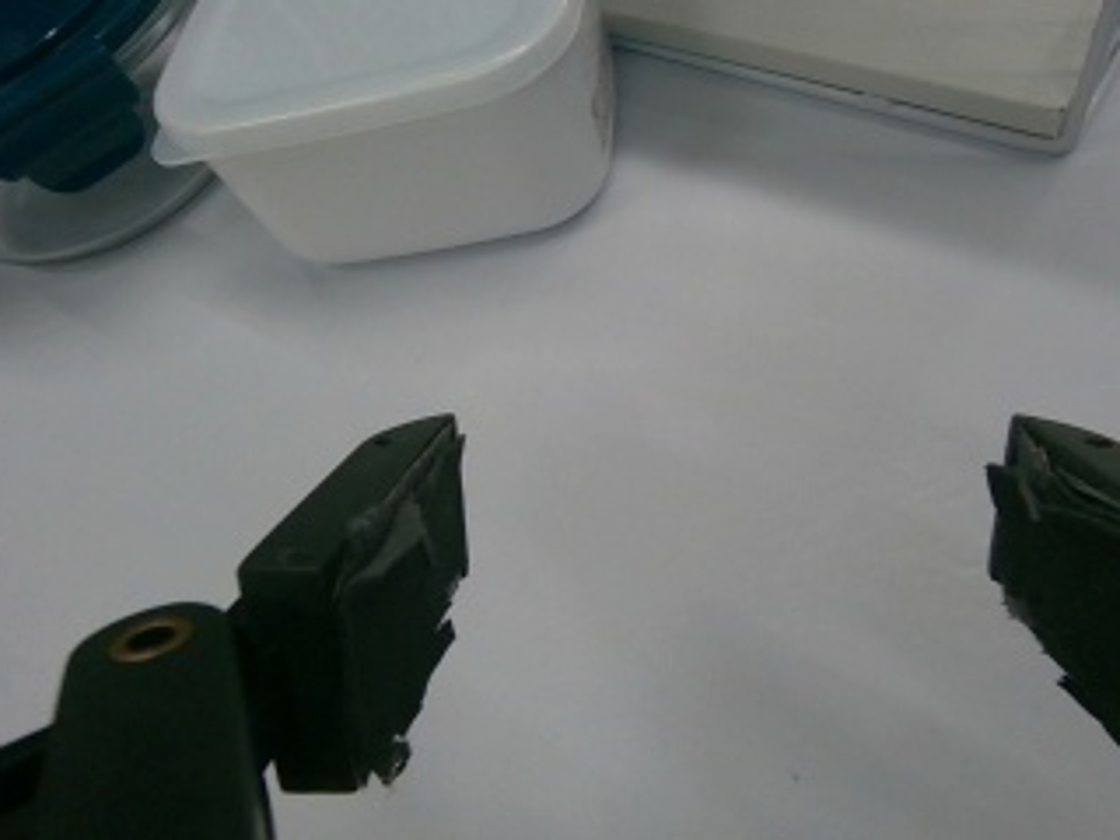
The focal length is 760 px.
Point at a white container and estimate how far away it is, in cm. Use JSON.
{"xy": [386, 113], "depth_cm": 19.5}
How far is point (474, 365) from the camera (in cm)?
22.5
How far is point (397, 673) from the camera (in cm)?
7.6
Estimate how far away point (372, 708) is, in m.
0.07
